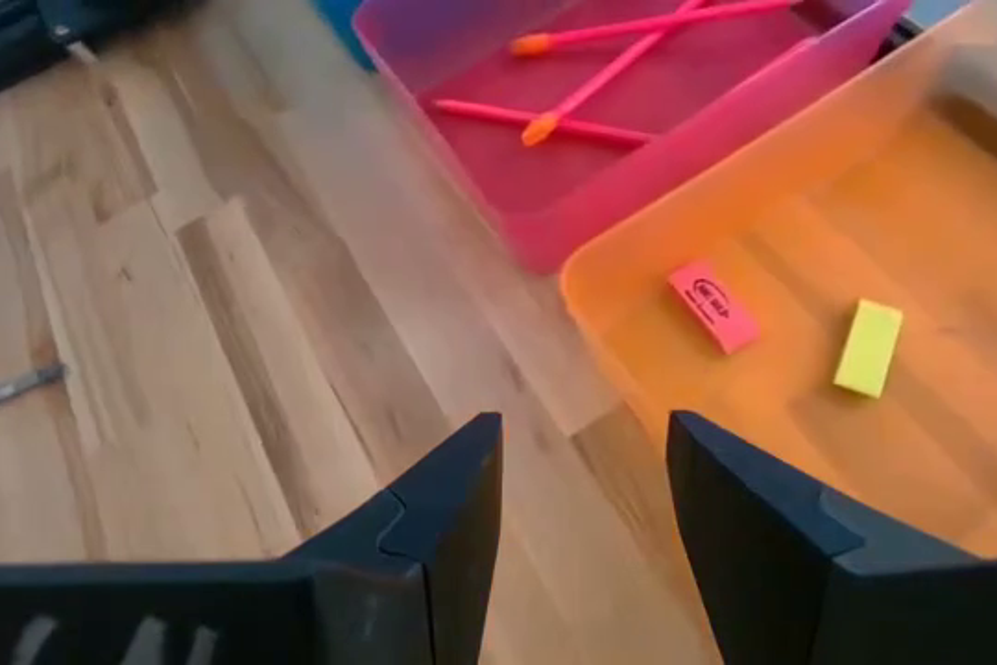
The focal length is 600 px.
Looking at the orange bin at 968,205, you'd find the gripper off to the left in this shot.
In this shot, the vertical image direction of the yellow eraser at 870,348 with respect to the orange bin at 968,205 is down.
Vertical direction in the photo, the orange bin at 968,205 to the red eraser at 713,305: down.
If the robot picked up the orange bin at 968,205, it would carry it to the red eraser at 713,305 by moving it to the left in the frame.
